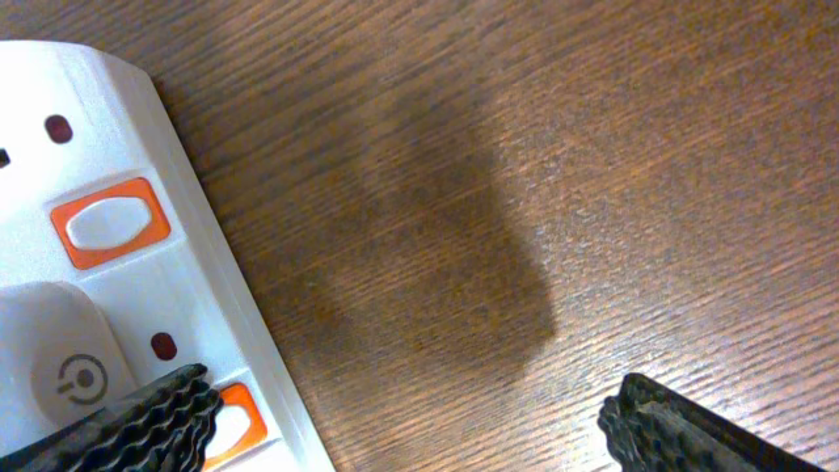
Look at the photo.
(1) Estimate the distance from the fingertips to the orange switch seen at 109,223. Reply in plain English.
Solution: The straight-line distance between the gripper tips and the orange switch seen at 109,223 is 8.0 cm.
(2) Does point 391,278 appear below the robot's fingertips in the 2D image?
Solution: No.
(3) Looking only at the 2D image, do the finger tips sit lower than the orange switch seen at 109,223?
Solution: Yes.
